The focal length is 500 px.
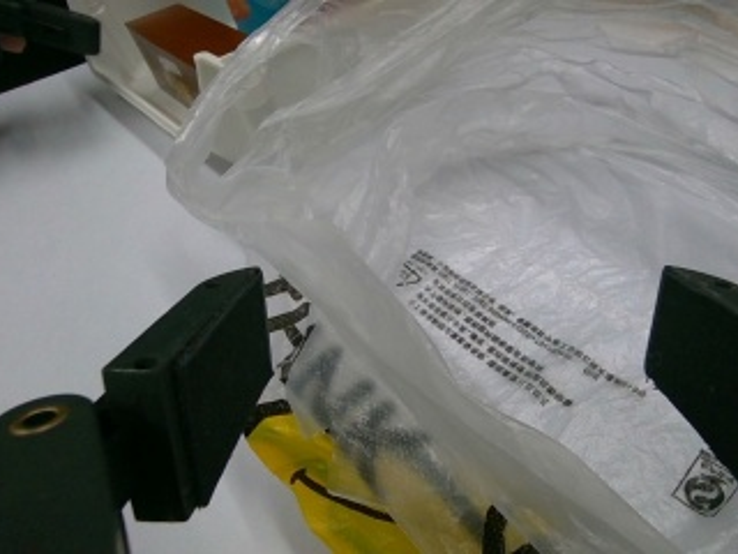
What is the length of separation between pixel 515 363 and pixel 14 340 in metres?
0.246

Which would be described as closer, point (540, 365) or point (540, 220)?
point (540, 365)

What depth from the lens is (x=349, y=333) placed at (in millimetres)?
157

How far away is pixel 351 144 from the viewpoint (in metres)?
0.251

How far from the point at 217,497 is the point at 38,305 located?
165 mm

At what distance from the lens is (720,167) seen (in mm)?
237

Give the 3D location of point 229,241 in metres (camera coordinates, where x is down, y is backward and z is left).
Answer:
(-0.020, -0.289, 0.077)

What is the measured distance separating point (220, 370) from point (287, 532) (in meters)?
0.121

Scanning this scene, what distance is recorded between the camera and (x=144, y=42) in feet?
1.266

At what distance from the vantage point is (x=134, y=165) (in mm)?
364

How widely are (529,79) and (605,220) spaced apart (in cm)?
8.4

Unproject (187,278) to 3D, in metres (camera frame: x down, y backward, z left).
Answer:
(0.001, -0.274, 0.095)

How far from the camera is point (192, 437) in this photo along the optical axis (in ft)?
0.232

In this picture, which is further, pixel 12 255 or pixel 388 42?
pixel 12 255

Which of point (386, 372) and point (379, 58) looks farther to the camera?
point (379, 58)

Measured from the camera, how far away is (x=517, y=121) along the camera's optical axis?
26.9cm

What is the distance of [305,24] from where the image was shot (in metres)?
0.226
